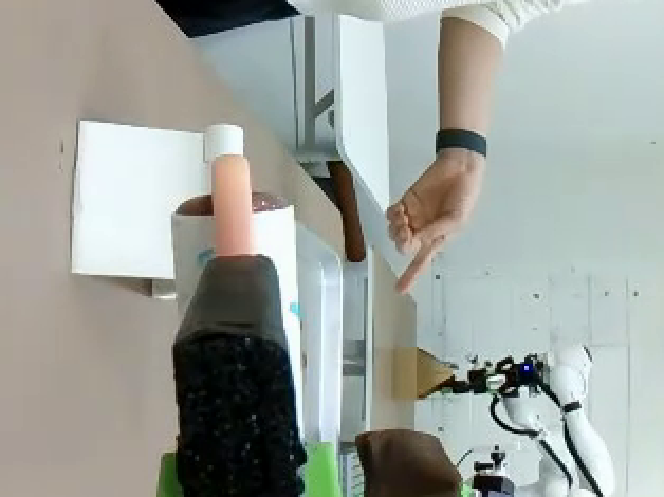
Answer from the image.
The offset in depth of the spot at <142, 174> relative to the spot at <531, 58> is -3.20 m.
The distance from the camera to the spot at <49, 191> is 0.44 m.
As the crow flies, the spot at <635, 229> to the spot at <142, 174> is 4.17 m.
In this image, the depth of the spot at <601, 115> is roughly 4.04 m.
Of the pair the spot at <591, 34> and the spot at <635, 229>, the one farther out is the spot at <635, 229>.
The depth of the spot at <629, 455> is 3.91 m.
